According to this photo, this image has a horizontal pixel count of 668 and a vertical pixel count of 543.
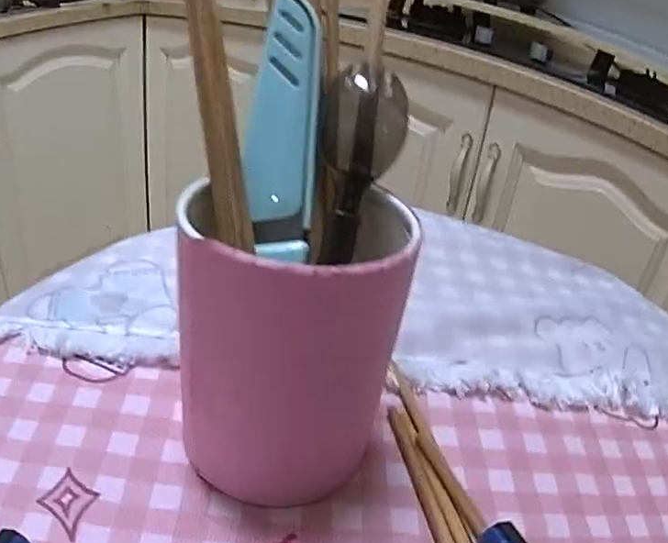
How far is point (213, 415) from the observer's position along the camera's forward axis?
0.188 meters

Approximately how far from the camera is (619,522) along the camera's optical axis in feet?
0.731

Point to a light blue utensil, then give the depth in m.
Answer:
[285,111], 0.205 m

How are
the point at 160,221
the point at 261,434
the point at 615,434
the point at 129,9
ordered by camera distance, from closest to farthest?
the point at 261,434 < the point at 615,434 < the point at 129,9 < the point at 160,221

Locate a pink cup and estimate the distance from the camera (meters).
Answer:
[297, 359], 0.168 meters

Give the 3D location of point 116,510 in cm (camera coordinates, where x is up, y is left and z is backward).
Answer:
(-9.0, 8.3, -19.1)

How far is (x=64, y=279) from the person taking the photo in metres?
0.317

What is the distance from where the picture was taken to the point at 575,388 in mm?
290

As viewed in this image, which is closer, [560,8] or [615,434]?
[615,434]

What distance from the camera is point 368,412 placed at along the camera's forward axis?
0.207m

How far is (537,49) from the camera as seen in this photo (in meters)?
0.837

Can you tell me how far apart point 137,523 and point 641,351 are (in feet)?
1.053

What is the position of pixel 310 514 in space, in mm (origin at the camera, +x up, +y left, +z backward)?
(-94, 8, -207)

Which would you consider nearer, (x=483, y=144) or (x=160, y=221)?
(x=483, y=144)

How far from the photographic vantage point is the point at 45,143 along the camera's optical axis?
3.553 feet

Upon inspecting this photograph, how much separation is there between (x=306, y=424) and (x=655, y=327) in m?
0.313

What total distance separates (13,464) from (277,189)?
0.514 ft

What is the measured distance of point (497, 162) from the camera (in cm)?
85.7

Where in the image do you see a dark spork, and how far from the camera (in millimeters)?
(361,115), 204 millimeters

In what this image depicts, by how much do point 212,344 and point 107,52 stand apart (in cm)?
117.2
